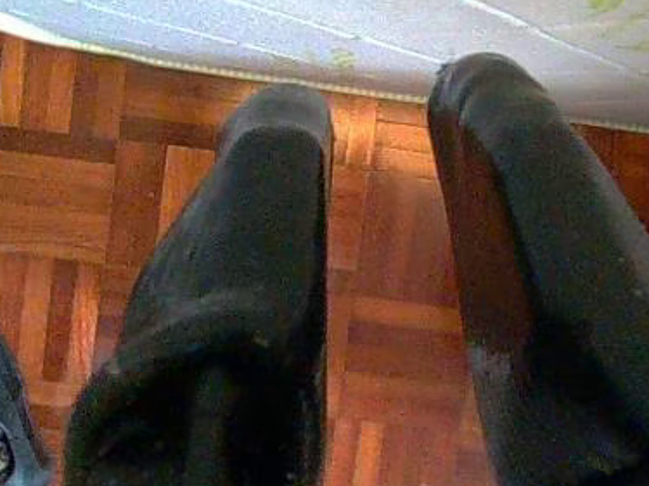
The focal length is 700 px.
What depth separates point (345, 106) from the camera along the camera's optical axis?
26.59 inches

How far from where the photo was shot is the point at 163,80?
684mm

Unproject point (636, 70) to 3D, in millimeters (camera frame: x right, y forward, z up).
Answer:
(172, 368, 95)

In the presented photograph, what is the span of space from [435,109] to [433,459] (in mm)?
652

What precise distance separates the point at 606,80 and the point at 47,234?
0.548 metres

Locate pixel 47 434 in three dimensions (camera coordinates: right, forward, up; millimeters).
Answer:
(-276, 750, -191)

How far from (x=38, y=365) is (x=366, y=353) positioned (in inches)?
12.89

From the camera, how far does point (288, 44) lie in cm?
43.0

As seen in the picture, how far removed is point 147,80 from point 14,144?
14.7 centimetres

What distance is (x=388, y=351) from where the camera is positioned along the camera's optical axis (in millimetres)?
720

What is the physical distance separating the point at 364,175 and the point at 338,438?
0.272m

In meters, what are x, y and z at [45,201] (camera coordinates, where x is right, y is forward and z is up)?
(-0.274, 0.714, 0.043)

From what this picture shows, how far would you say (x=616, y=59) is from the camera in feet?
1.141

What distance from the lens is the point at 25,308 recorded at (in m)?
0.732

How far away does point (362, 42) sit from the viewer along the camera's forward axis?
1.263 ft

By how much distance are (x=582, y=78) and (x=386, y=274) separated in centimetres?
33.0

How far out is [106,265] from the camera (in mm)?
719

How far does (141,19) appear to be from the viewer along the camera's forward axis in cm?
42.2
